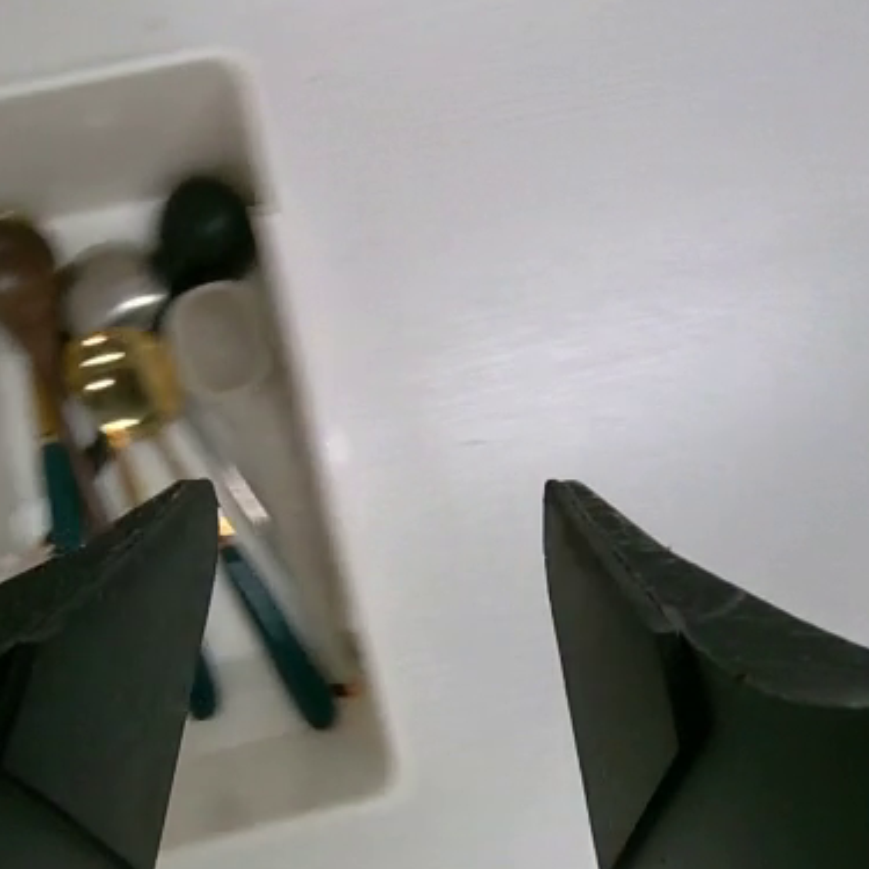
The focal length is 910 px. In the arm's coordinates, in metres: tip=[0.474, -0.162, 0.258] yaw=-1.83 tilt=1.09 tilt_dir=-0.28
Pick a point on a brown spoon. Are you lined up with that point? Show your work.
Brown spoon: at (10, 258)
Spot straight below the gripper: (373, 548)
Offset right in the picture ≈ -0.148 m
Offset up in the picture ≈ 0.116 m
Picture right, in the arm's axes = (cos(yaw), sin(yaw)) = (cos(-1.83), sin(-1.83)) = (-0.256, -0.967)
Picture up, in the arm's axes = (-sin(yaw), cos(yaw)) = (0.967, -0.256)
Move = offset right * picture right + offset up * picture up = -0.148 * (-0.256, -0.967) + 0.116 * (0.967, -0.256) = (0.150, 0.113) m
Target = tip + move = (0.474, -0.162) + (0.150, 0.113) = (0.624, -0.049) m
Distance to move = sqrt(0.150^2 + 0.113^2) = 0.188 m
Lined up (within 0.02 m)? 0.188 >= 0.02, so no
